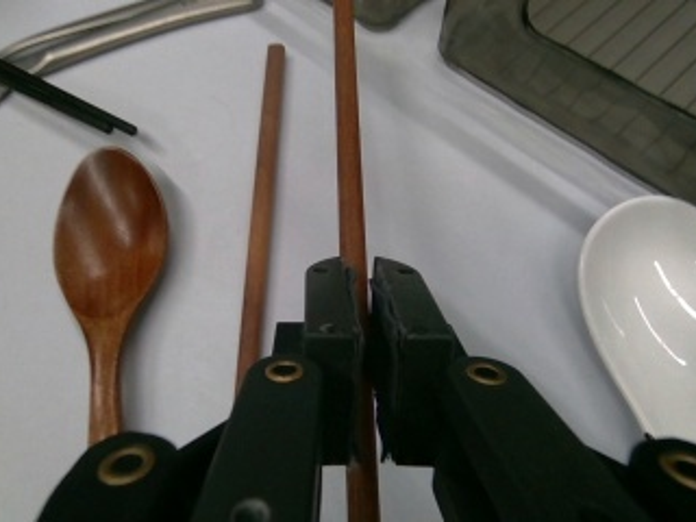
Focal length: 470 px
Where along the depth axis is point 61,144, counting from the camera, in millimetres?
Depth: 194 mm.

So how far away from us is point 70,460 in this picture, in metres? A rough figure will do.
About 0.14 m from the camera.

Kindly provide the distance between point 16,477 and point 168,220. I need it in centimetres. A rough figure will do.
I'd say 10 cm.

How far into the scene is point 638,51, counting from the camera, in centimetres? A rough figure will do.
Looks like 20 cm.

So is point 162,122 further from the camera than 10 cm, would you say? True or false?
True

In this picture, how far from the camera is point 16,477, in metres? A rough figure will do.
Estimated at 0.13 m.

